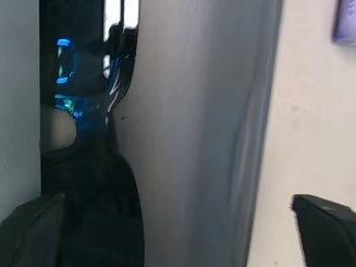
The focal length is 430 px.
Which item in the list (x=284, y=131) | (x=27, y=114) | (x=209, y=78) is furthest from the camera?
(x=284, y=131)

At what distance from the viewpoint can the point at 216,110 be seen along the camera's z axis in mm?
143

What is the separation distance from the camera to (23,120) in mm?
117

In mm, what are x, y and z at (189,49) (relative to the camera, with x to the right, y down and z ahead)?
(4, -30, 159)

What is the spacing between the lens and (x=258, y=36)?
12.2 cm

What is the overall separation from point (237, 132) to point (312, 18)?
0.279ft

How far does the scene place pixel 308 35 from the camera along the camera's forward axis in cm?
19.2

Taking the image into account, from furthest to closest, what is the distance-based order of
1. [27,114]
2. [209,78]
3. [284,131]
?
1. [284,131]
2. [209,78]
3. [27,114]

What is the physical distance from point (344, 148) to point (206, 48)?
0.344 ft

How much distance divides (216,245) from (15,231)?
0.242 feet

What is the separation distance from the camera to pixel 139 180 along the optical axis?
0.164 m

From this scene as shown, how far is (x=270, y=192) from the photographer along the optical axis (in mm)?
202

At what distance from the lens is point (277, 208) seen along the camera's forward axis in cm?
20.6

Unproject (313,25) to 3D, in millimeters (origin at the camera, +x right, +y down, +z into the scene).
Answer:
(56, -45, 192)

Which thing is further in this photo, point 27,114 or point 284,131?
point 284,131

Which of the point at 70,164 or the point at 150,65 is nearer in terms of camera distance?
the point at 70,164

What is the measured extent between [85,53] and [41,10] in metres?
0.017

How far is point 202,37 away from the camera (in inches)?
6.03

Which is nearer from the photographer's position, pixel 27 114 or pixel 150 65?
pixel 27 114

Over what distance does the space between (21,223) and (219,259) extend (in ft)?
0.237

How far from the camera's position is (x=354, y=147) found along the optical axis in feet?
0.725

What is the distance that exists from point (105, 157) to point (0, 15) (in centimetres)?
4.9

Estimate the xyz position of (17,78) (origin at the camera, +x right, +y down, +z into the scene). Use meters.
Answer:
(-0.043, -0.015, 0.114)
